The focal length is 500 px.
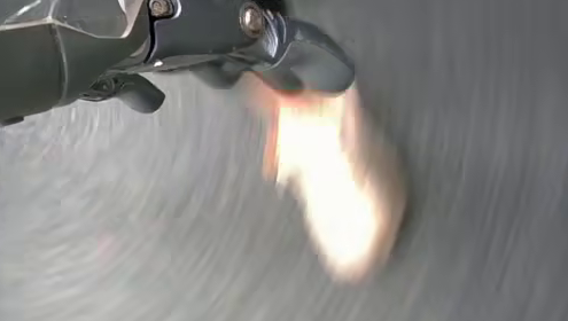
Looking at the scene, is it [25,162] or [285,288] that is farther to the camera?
[25,162]

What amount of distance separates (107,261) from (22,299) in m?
0.27

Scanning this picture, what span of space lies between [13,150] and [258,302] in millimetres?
757

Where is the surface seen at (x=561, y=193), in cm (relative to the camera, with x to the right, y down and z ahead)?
(27.1, 3.4, 52.5)

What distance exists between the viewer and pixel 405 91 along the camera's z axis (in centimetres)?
63.3

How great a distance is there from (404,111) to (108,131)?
1.840 feet

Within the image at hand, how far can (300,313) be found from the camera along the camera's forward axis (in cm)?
63.0

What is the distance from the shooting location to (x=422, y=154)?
1.978 feet

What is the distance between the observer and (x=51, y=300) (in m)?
0.89

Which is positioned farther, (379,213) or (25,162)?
(25,162)

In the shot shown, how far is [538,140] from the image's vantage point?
548 millimetres

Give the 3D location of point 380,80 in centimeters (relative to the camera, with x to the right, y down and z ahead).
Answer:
(11.8, -9.9, 65.3)

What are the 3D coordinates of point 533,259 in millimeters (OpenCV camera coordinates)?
(246, 100, 522)

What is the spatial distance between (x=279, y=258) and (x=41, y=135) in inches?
26.18

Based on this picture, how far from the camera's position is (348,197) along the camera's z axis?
57.9cm

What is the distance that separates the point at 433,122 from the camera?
606mm

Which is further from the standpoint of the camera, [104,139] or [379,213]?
[104,139]

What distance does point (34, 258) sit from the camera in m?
0.95

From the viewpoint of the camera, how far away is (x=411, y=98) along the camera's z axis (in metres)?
0.63

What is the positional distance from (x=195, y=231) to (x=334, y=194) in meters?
0.27

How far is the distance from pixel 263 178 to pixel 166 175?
19.3 centimetres
